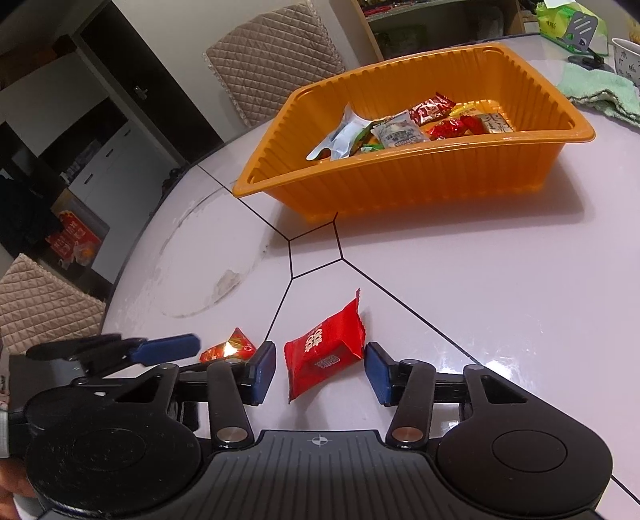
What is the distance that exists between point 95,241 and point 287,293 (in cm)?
224.7

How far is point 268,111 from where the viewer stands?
1003 millimetres

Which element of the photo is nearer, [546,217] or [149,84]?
[546,217]

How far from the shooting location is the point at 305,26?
76.3 cm

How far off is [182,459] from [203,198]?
1.441 ft

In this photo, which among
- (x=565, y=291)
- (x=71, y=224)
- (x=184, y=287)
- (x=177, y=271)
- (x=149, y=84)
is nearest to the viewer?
(x=565, y=291)

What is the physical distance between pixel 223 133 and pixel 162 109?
6.115ft

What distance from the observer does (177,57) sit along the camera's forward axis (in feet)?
3.061

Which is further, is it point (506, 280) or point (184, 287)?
point (184, 287)

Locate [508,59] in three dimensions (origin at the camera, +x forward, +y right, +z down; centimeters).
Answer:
(19.8, 19.4, -22.3)

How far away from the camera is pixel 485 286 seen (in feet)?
0.560

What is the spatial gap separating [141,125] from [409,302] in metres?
3.263

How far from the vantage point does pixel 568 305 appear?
13.6 cm

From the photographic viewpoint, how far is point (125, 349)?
17.5 cm

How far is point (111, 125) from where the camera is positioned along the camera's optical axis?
6.783ft

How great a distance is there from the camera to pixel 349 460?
0.164ft

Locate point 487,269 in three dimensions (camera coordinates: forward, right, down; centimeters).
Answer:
(17.6, 11.1, -0.5)

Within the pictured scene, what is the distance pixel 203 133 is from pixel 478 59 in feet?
10.032

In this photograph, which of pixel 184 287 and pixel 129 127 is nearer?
pixel 184 287

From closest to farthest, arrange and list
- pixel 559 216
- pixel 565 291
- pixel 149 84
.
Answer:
1. pixel 565 291
2. pixel 559 216
3. pixel 149 84

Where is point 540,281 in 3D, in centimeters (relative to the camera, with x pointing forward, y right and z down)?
(15.3, 14.1, 0.3)

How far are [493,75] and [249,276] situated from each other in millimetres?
349

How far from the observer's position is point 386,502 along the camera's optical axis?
0.126ft
